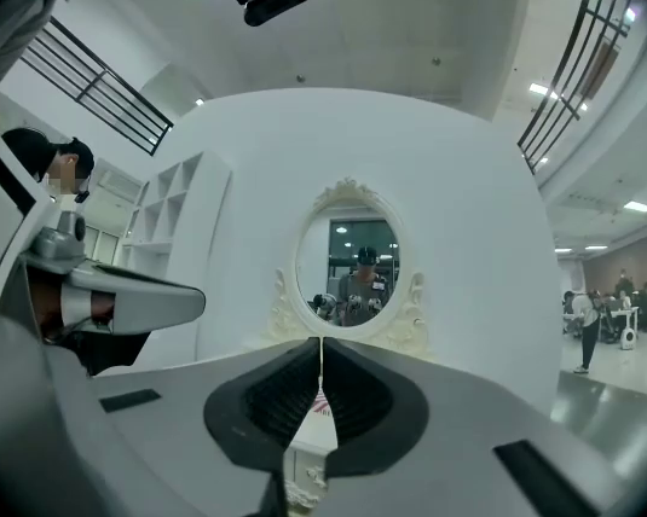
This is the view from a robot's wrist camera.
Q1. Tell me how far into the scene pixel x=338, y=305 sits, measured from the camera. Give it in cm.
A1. Around 76.0 cm.

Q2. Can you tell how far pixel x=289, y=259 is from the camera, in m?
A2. Around 0.822 m.

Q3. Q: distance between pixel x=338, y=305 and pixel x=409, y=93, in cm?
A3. Around 512.6 cm.

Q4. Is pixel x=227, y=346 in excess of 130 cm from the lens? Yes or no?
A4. No.

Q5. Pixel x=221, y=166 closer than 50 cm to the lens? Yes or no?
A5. No.

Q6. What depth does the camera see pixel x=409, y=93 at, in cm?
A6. Around 313.6 cm.

